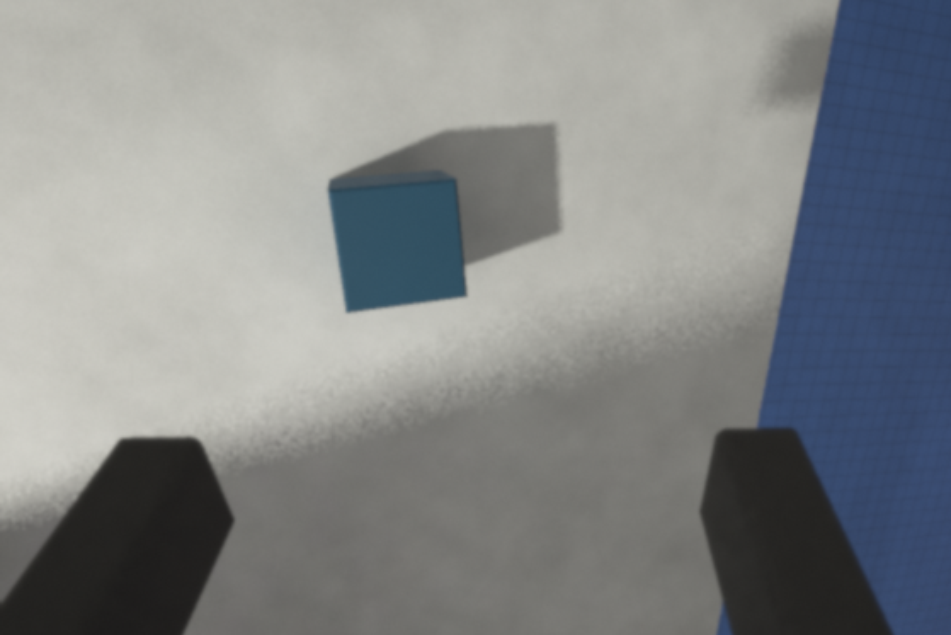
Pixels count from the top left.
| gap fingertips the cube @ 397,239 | 0.113 meters |
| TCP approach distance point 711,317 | 0.160 meters |
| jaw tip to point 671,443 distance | 0.210 meters |
